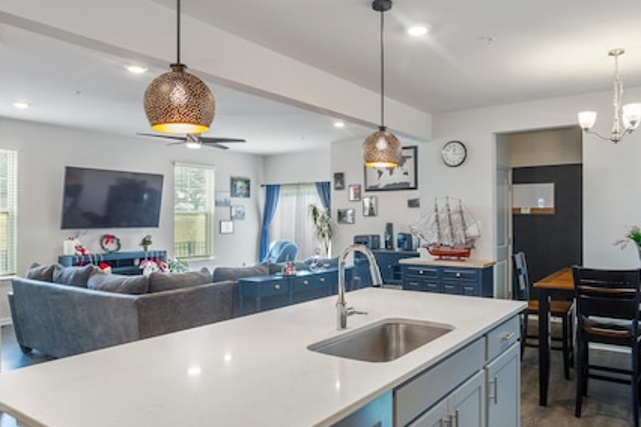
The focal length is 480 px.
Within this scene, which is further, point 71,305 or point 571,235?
point 571,235

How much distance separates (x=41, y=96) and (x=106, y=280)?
2.31m

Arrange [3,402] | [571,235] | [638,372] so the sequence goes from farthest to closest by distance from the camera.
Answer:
1. [571,235]
2. [638,372]
3. [3,402]

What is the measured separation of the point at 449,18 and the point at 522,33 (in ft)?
2.02

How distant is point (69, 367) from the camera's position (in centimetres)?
172

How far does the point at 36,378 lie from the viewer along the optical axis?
161cm

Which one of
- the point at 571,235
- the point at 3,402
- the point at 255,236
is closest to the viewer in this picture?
the point at 3,402

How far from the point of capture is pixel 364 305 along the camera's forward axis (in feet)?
8.84

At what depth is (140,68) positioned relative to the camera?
401cm

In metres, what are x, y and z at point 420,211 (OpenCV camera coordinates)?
(1.28, -0.03, 6.06)

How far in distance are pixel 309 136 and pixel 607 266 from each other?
178 inches

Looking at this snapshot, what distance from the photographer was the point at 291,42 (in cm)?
352

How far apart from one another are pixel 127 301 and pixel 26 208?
11.7 feet

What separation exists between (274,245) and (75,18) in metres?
6.34

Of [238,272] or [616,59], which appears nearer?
[616,59]

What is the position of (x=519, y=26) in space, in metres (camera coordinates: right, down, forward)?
(1.34, -1.25, 3.14)

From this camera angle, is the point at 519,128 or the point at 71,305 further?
the point at 519,128

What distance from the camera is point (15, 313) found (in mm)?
5045

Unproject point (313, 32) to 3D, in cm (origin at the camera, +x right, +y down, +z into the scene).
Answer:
(-4, -124, 331)

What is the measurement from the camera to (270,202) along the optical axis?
9945 millimetres

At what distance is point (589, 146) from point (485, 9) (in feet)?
8.66

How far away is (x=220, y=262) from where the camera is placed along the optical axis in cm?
920

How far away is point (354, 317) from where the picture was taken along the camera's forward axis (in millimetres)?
2403
